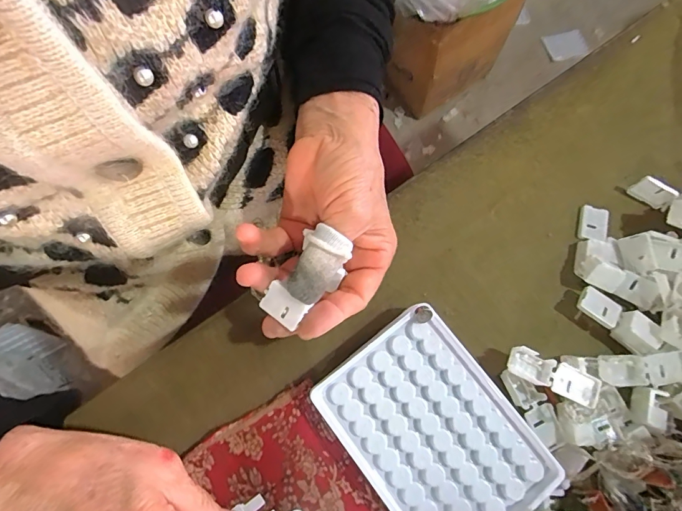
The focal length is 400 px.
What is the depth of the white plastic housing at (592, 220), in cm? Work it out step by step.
Edges: (590, 205), (590, 239)
Physical span: about 2.7 cm
Span in pixels = 239 - 205 = 34 px
Depth = focal length * physical span / span in pixels = 400 * 2.7 / 34 = 31.8 cm
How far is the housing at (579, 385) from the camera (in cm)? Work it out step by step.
Edges: (552, 374), (599, 397)
Physical span: about 3.4 cm
Span in pixels = sqrt((599 - 552)^2 + (397 - 374)^2) = 52 px
Depth = focal length * physical span / span in pixels = 400 * 3.4 / 52 = 26.2 cm
